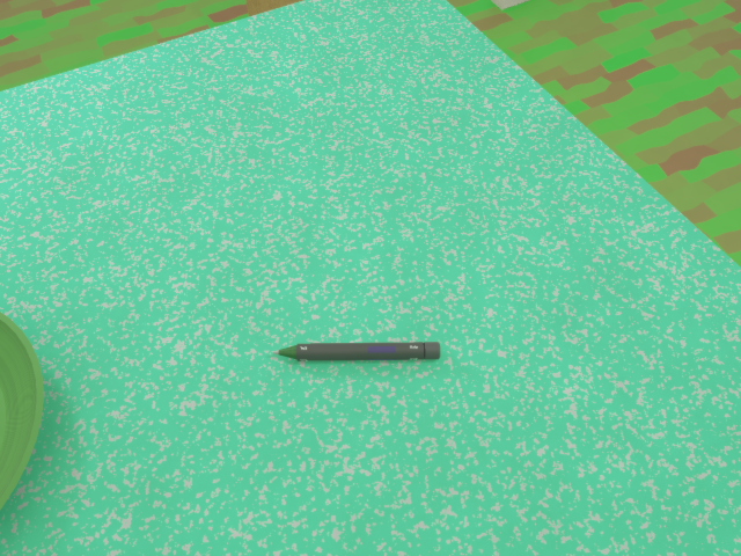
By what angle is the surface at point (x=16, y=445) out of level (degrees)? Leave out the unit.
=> 35
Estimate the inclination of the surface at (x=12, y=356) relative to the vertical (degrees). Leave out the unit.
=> 55
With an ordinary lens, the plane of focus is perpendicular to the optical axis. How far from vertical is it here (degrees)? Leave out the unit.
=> 53
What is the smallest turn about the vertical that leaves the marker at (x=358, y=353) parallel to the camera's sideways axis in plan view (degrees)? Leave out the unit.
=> 0
